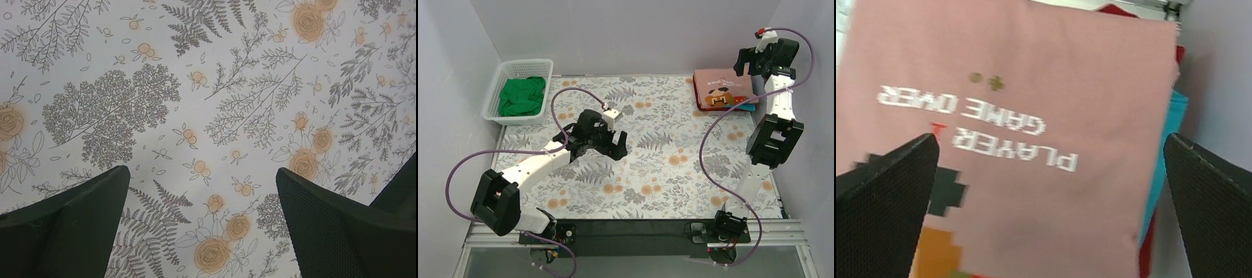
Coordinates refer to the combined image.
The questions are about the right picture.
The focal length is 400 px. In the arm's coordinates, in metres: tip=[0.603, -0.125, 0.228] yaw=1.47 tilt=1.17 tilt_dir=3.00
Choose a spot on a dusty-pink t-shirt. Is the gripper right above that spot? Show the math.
Dusty-pink t-shirt: pixel (1024, 87)
Going straight down, the gripper lands at: (1037, 171)
Gap right in the picture: about -0.009 m
Gap up in the picture: about 0.057 m
Picture right, in the arm's axes = (cos(yaw), sin(yaw)) = (cos(1.47), sin(1.47)) = (0.101, 0.995)
Picture up, in the arm's axes = (-sin(yaw), cos(yaw)) = (-0.995, 0.101)
Move = gap right * picture right + gap up * picture up = -0.009 * (0.101, 0.995) + 0.057 * (-0.995, 0.101) = (-0.058, -0.003) m
Goal = tip + move = (0.603, -0.125) + (-0.058, -0.003) = (0.545, -0.128) m
Distance to move = sqrt((-0.058)^2 + (-0.003)^2) = 0.058 m
Lined up (within 0.02 m)? 0.058 >= 0.02, so no
